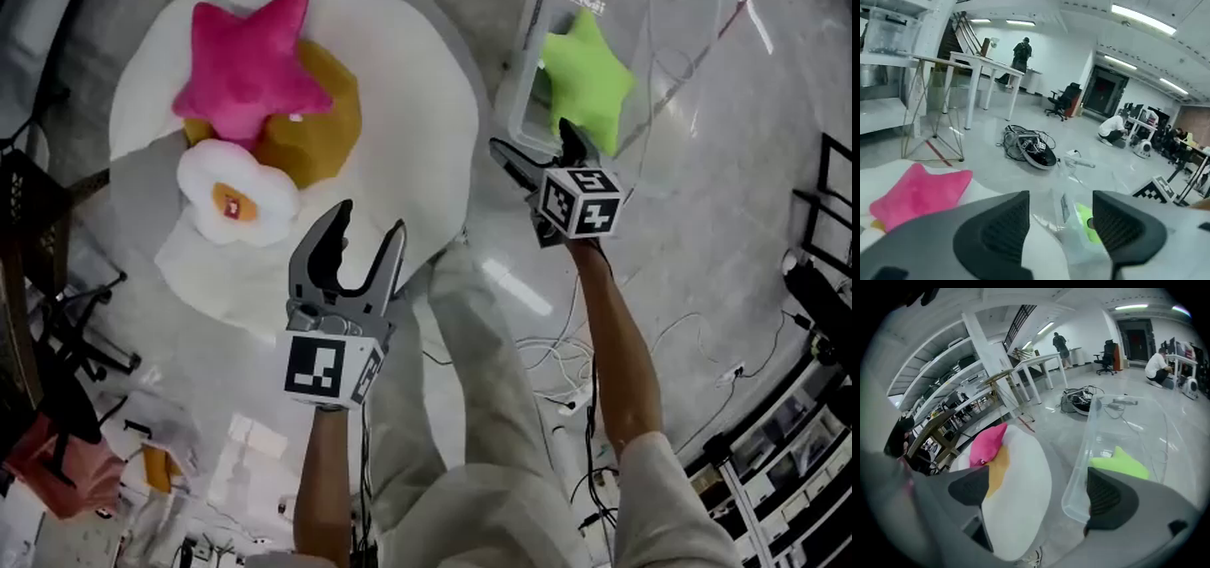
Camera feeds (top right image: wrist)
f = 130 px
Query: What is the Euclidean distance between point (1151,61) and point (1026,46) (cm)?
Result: Approximately 437.6 cm.
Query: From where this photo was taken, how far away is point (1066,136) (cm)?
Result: Approximately 228.0 cm.
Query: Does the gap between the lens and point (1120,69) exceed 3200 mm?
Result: Yes.
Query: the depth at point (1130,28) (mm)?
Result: Approximately 2043 mm.
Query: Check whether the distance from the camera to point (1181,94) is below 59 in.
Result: No.
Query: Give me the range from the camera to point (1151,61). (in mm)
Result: Approximately 2906 mm.
